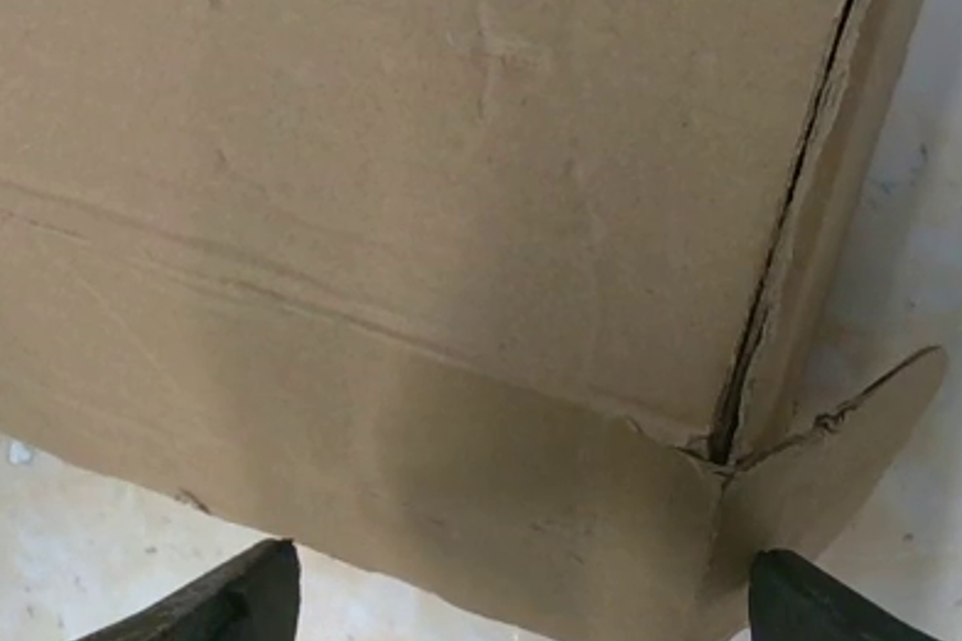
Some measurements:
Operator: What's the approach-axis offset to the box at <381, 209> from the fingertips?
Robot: Close to 1.3 in.
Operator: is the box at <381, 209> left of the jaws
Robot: Yes.
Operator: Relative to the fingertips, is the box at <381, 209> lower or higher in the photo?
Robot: In the photo, the box at <381, 209> appears higher than the fingertips.
